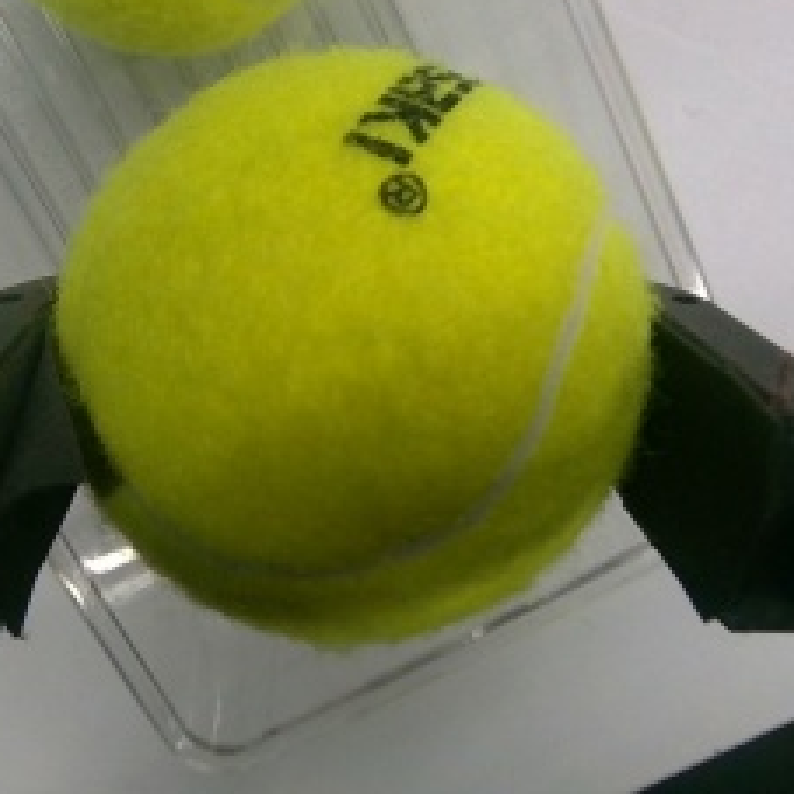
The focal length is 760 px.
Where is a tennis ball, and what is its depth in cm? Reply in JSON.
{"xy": [351, 299], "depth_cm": 7.0}
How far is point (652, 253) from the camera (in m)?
0.181
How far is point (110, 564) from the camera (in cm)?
18.7
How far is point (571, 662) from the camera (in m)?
0.204
